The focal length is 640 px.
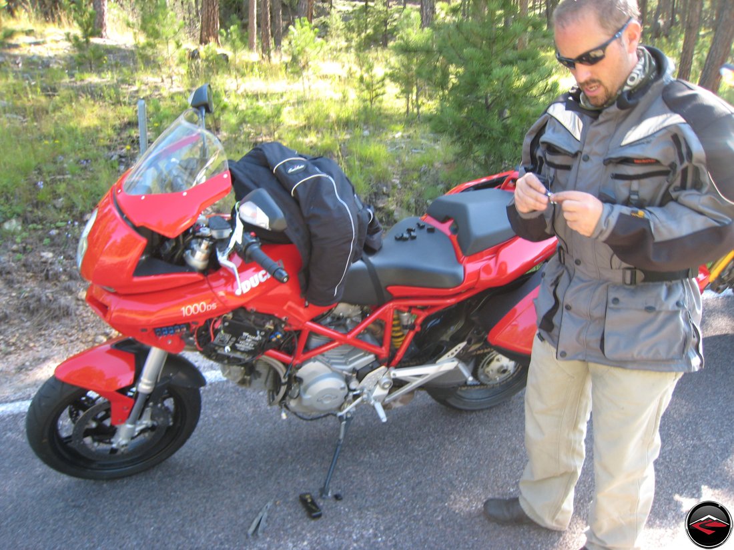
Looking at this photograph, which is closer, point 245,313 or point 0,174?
point 245,313

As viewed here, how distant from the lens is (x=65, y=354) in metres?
3.90

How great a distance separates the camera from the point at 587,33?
1.79 m

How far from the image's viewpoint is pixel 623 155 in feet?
6.03

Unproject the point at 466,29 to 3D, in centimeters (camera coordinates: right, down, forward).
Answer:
(80, -196, 508)

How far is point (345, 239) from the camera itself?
7.79 ft

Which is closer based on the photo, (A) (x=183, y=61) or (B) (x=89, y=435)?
(B) (x=89, y=435)

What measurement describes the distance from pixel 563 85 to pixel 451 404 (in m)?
6.85

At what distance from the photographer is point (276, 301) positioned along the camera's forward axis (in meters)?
2.52

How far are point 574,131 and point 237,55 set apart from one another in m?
8.73

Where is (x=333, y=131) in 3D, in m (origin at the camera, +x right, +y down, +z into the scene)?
(-0.39, -1.69, 7.46)

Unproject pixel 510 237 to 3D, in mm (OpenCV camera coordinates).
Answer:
(657, -171, 2914)

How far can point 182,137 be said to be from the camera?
2.47 metres

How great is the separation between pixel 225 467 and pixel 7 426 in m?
1.17

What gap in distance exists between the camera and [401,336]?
9.54 feet

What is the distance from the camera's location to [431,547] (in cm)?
255

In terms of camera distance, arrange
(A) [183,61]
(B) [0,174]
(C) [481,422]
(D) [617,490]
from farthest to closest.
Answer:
(A) [183,61]
(B) [0,174]
(C) [481,422]
(D) [617,490]

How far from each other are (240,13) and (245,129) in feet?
47.1

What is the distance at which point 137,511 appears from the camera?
105 inches

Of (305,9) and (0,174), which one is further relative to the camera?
(305,9)

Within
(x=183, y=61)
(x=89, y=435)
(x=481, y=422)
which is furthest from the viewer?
(x=183, y=61)

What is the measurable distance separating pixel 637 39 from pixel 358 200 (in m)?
1.19

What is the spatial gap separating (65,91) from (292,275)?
21.4 feet
